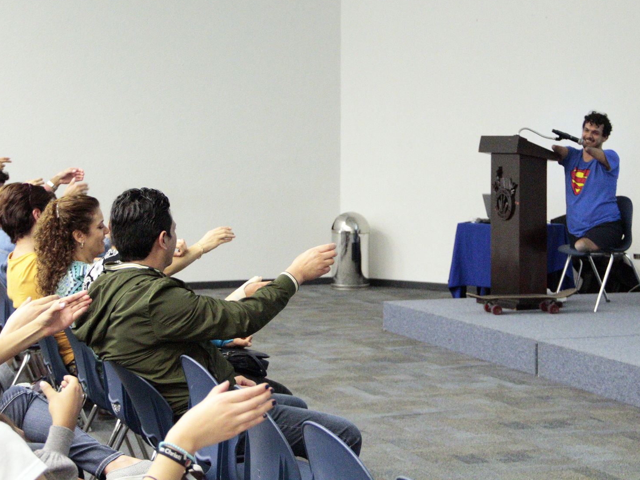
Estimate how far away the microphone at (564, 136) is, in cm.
540.2
